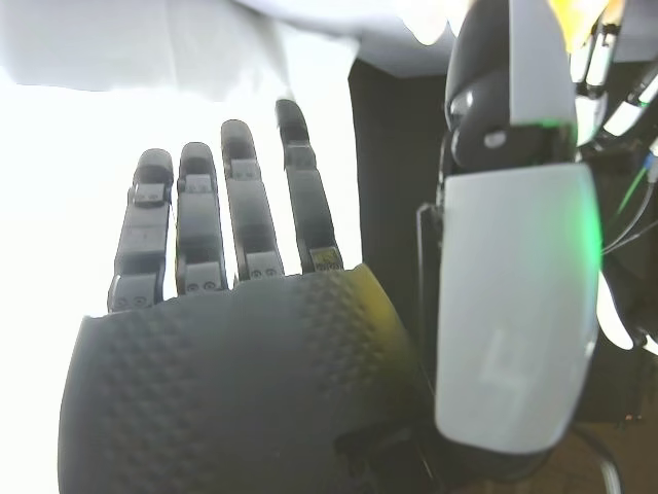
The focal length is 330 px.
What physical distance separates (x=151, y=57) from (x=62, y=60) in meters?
0.092

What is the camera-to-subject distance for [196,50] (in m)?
0.406

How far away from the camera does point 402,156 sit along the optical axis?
2.434 feet

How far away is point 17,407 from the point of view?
0.335m

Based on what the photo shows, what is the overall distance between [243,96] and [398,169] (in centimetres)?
40.0

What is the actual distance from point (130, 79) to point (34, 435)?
41.9cm

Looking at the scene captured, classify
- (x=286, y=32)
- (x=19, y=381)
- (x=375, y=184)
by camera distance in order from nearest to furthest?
(x=19, y=381), (x=286, y=32), (x=375, y=184)

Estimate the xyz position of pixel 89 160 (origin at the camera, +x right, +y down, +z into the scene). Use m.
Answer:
(-0.265, -0.116, 0.348)

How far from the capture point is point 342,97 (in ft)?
1.894

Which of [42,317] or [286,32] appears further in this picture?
[286,32]

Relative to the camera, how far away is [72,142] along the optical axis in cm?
33.5

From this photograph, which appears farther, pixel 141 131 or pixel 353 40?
pixel 353 40

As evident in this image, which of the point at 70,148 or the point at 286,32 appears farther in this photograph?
the point at 286,32

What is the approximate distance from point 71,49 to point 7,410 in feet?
1.277

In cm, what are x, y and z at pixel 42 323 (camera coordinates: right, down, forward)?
(-31.5, 6.4, 34.1)

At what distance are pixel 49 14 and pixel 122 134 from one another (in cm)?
12.7

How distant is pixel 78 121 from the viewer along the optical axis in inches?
13.18

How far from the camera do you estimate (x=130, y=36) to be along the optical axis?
354mm

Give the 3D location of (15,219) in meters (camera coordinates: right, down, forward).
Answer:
(-0.320, -0.046, 0.314)

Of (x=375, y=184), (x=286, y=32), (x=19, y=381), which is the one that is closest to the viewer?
(x=19, y=381)

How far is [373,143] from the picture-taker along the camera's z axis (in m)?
0.734

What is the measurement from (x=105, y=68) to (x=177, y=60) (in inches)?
3.33

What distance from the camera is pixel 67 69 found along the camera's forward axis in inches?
12.61
